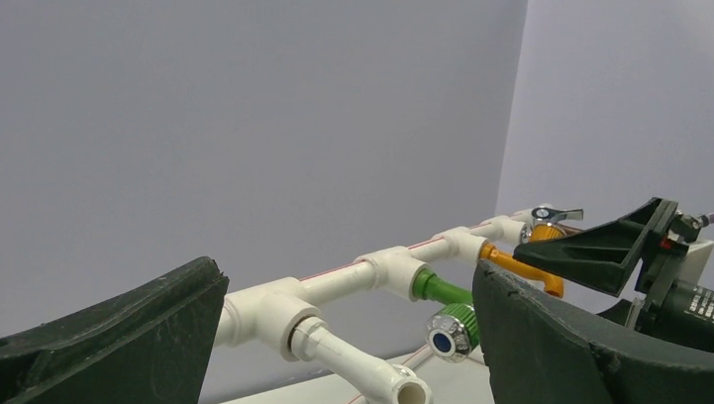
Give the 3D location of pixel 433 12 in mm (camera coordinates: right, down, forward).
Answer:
(148, -366, 842)

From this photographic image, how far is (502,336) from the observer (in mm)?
115

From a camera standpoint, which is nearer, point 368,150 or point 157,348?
point 157,348

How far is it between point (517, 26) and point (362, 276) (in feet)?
2.756

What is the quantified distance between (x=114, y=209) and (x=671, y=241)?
0.672 m

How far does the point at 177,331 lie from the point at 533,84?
1.023 meters

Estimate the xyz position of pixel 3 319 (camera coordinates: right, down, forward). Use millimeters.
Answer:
(-495, 165, 592)

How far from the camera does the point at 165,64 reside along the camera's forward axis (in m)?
0.620

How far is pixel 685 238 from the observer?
31.8 cm

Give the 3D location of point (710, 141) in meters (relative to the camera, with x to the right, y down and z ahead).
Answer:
(0.597, -0.103, 0.718)

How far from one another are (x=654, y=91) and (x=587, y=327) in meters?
0.887

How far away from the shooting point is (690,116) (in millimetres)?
740

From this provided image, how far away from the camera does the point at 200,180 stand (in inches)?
26.94

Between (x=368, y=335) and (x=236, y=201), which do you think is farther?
(x=368, y=335)

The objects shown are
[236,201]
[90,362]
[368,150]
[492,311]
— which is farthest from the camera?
[368,150]

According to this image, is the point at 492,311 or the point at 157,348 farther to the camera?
the point at 492,311

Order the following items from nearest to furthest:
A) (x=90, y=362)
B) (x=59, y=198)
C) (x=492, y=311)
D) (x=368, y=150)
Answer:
(x=90, y=362)
(x=492, y=311)
(x=59, y=198)
(x=368, y=150)

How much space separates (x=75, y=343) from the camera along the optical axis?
75mm

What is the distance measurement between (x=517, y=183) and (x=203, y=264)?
3.272ft

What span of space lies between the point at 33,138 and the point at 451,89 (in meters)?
0.727

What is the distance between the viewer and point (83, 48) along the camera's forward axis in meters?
0.568

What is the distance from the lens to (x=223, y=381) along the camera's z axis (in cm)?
78.5

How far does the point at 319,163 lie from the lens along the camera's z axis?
78.5cm
